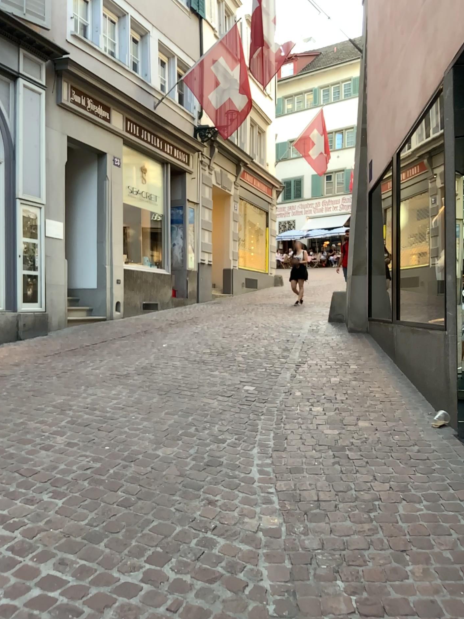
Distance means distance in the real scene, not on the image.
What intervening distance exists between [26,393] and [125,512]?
2.16 m

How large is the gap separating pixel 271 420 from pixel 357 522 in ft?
4.84

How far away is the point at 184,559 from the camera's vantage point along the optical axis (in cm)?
212

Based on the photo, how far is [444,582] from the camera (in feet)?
6.60

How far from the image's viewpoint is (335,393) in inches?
178

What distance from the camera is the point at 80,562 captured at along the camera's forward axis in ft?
6.73

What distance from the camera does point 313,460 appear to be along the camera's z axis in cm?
314

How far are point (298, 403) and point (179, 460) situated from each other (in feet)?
4.81

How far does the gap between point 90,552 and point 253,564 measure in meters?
0.66

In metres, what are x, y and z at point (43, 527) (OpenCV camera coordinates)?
(-0.81, 0.94, 2.28)

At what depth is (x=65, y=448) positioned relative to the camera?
3180 mm

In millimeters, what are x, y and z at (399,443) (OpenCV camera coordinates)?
(1067, 851, 3373)

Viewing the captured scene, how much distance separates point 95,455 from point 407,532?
1.74 meters

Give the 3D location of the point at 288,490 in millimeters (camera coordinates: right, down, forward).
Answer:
(294, 943, 2766)

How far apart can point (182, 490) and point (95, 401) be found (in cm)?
165

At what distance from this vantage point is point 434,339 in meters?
4.15

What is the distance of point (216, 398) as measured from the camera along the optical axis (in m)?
4.39

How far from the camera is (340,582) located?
2017 mm
